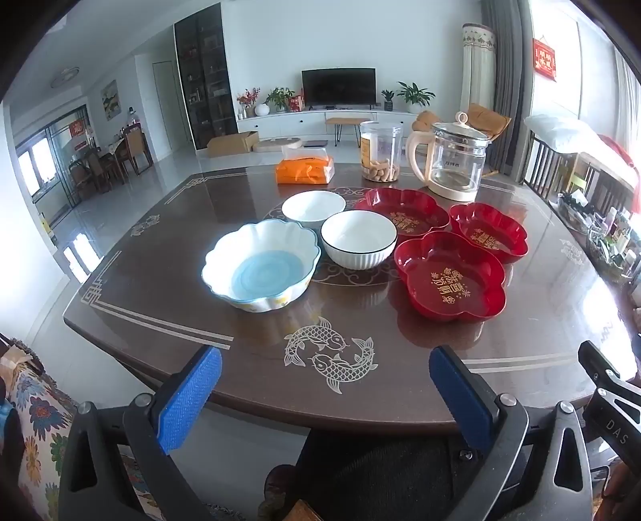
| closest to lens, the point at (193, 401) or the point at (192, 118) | the point at (193, 401) |
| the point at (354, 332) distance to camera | 30.6 cm |
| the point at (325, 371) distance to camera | 27.0 cm |
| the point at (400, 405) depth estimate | 23.3 cm |
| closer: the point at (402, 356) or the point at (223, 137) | the point at (402, 356) |
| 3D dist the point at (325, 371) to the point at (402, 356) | 9.3 cm |
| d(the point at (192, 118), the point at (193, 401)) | 393.6 cm |
